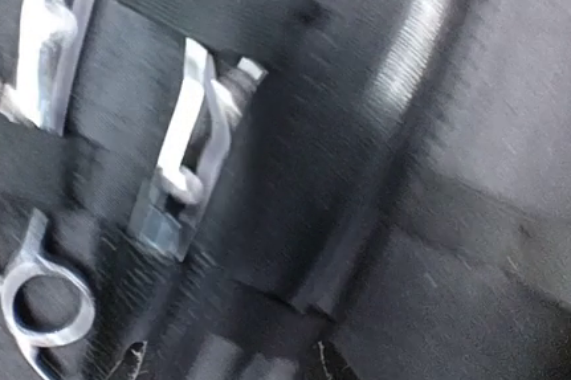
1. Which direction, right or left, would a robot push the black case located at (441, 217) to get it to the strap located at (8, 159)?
left
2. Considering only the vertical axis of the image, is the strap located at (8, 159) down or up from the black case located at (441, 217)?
up
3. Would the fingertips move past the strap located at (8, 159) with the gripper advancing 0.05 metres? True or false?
true
